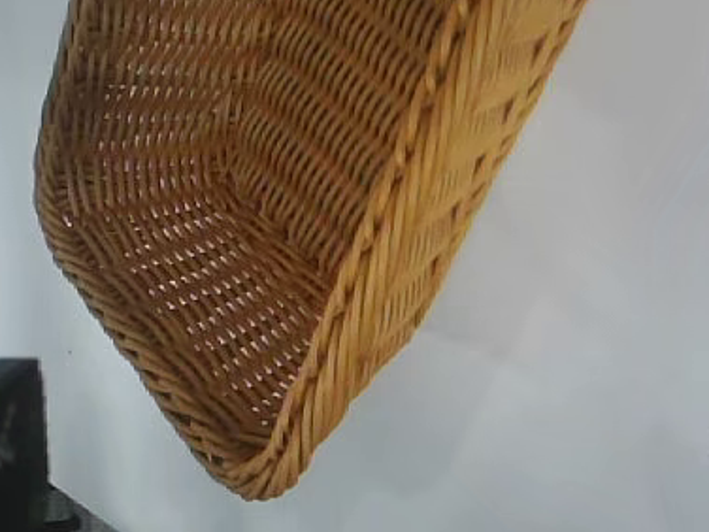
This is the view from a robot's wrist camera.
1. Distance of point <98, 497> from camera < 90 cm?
Yes.
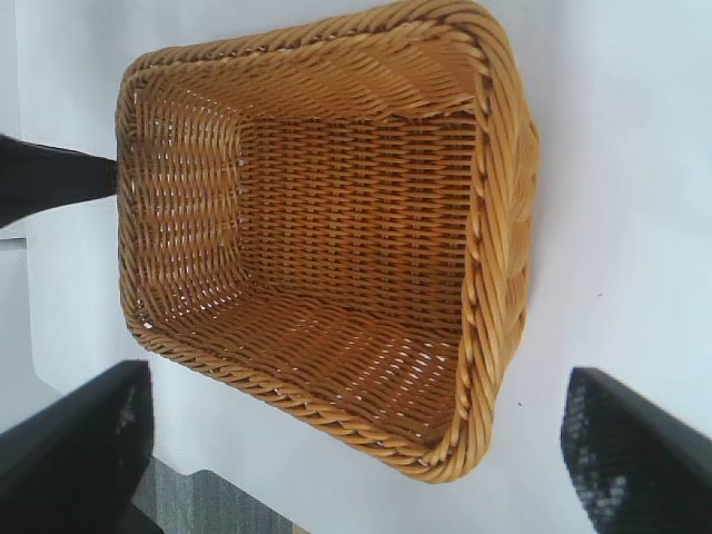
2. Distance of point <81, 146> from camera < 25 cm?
No.
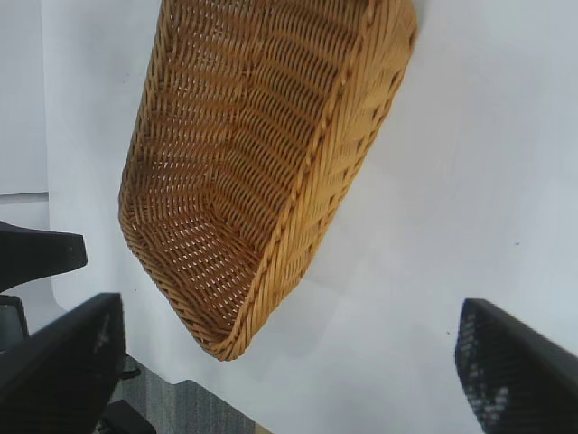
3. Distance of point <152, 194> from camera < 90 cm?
Yes.
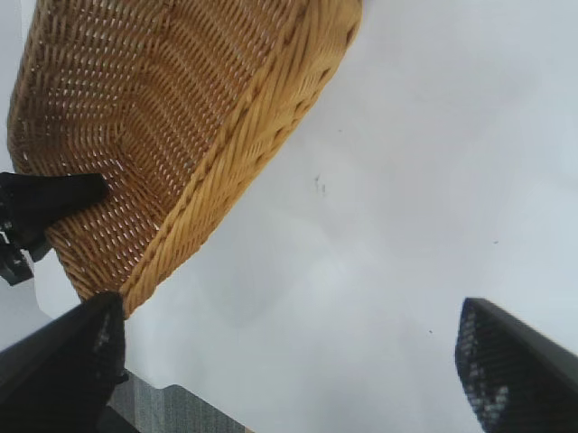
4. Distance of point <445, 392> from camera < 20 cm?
No.
